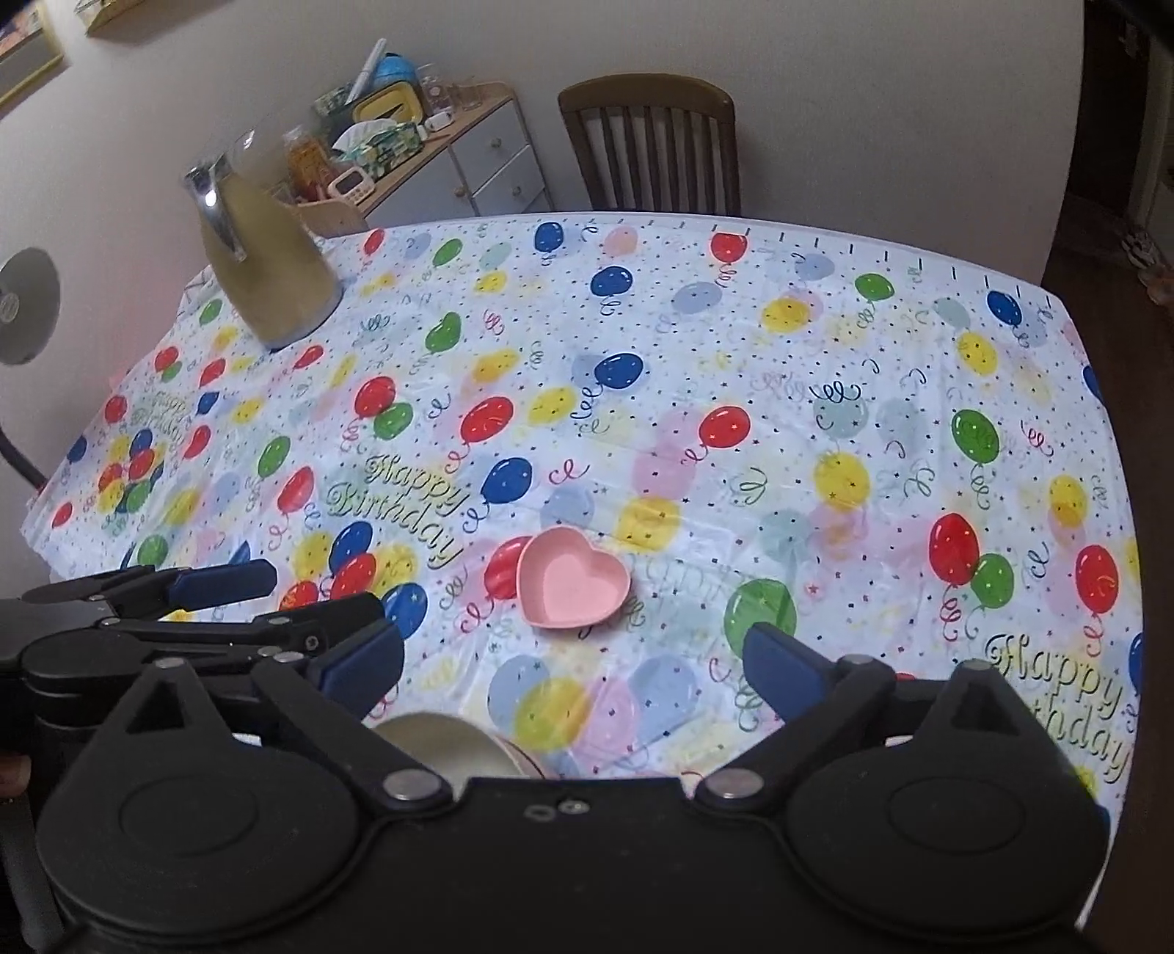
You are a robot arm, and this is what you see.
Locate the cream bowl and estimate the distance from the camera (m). column 434, row 742, 0.237 m
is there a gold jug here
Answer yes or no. yes
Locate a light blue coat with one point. not in this picture
